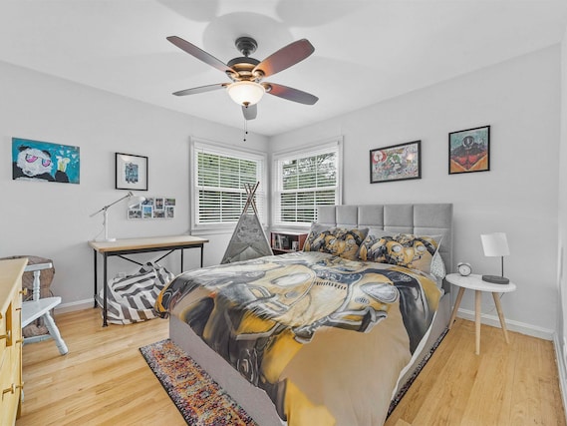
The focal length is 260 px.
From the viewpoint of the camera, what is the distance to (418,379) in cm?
179

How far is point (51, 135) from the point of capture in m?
2.74

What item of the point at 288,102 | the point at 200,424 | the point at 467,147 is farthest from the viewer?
the point at 288,102

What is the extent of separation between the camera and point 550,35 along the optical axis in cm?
214

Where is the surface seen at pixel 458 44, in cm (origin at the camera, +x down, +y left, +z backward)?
(-143, -149, -223)

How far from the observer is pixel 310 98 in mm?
2291

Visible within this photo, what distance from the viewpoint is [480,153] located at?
261 centimetres

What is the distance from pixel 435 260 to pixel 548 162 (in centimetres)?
125

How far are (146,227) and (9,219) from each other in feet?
4.23

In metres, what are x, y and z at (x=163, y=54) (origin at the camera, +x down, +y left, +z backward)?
(-1.44, 1.09, -2.34)

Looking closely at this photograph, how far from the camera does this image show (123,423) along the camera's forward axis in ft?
4.63

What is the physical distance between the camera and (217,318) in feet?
5.01

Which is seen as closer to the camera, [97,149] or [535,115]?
[535,115]

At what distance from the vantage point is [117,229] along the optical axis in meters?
3.20

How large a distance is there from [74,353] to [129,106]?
276cm

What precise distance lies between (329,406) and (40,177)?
3.40m

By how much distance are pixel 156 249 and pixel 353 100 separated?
3.00 metres

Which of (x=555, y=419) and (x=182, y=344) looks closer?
(x=555, y=419)

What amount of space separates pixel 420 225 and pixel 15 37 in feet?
13.5

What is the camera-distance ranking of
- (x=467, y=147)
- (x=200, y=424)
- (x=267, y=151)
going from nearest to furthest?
(x=200, y=424)
(x=467, y=147)
(x=267, y=151)

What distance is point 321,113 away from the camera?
3762mm

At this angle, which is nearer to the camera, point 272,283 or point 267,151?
point 272,283

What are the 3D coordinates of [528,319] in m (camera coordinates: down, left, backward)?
(0.98, -2.24, -2.41)
